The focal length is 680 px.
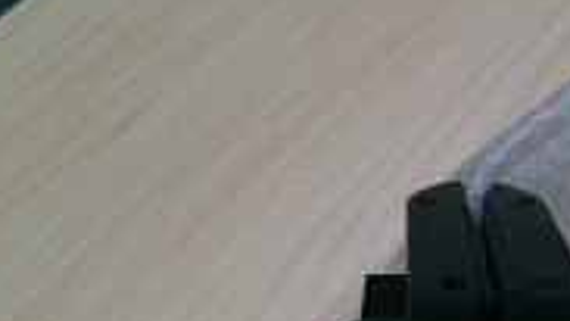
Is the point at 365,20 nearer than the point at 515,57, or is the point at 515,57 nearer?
the point at 515,57

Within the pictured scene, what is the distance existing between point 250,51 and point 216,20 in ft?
0.096

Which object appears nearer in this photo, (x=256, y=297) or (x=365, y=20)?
(x=256, y=297)

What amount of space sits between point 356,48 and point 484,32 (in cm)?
5.9

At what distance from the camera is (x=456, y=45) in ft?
1.004

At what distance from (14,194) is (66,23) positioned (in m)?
0.098

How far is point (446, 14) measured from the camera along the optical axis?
31.6cm

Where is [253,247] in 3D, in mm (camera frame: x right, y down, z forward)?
(-12, 37, 290)

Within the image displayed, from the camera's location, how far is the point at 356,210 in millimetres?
283

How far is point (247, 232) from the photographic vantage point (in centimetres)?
29.5

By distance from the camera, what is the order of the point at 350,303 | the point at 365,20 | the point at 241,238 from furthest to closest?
the point at 365,20, the point at 241,238, the point at 350,303

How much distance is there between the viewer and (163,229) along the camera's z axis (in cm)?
30.9

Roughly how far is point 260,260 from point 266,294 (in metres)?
0.016

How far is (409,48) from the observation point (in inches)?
12.35

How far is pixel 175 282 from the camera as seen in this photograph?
29.5cm

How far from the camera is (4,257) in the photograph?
32.9cm

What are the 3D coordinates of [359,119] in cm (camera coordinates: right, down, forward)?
(3.4, -1.8, 30.3)

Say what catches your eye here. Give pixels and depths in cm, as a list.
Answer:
- worktop (119, 179): 32.9 cm
